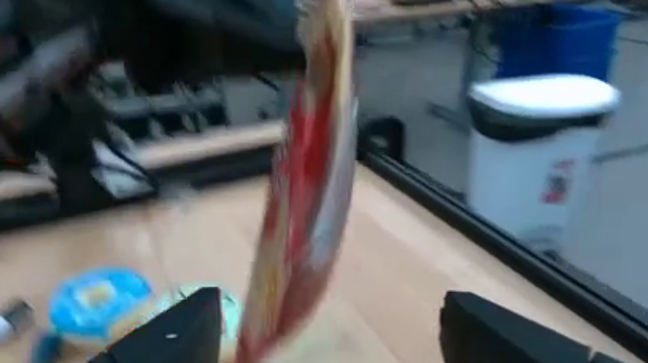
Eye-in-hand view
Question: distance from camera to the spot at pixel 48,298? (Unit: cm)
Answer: 45 cm.

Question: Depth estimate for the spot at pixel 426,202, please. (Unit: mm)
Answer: 606 mm.

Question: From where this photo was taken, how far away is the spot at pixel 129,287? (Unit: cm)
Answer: 42 cm.

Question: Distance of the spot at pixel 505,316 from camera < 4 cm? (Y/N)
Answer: N.

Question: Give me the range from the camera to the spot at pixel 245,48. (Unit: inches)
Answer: 8 in.

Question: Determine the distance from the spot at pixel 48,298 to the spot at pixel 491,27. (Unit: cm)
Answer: 304 cm.

